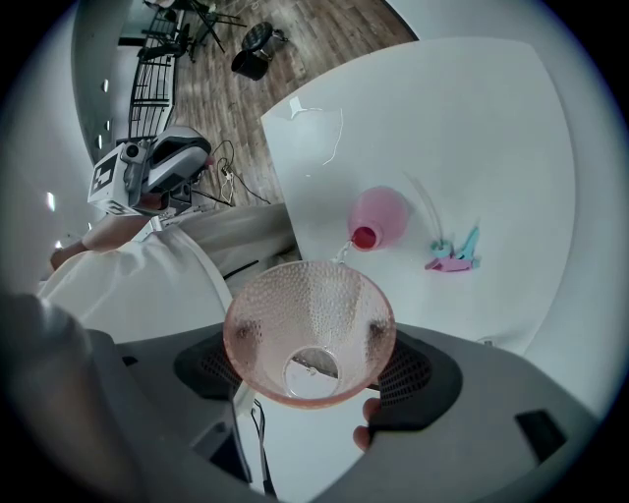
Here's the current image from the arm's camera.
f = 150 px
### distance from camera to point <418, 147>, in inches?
Approximately 6.7 in.

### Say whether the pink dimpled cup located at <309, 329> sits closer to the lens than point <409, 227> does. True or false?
True

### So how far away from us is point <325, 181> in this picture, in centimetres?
The depth is 26.7 cm.

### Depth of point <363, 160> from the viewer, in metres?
It's 0.220 m away.

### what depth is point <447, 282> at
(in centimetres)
I'd say 21.2 cm.

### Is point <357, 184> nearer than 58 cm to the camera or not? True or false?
True

